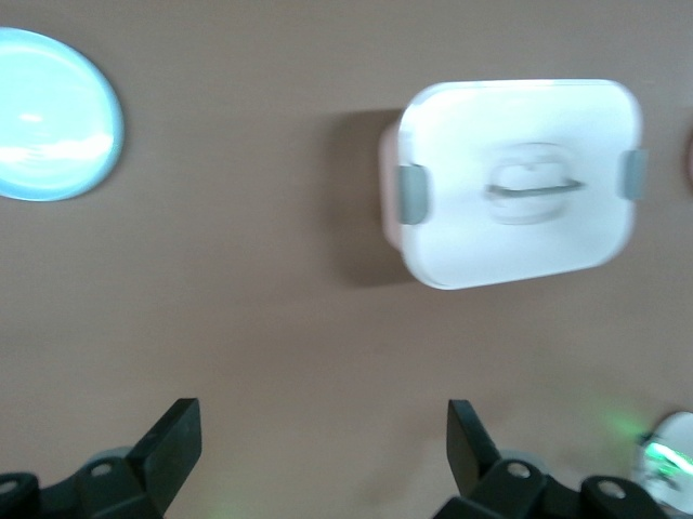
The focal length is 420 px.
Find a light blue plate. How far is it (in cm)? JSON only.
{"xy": [61, 116], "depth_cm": 48.9}
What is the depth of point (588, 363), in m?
0.803
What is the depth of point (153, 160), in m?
0.530
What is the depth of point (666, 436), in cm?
87.9
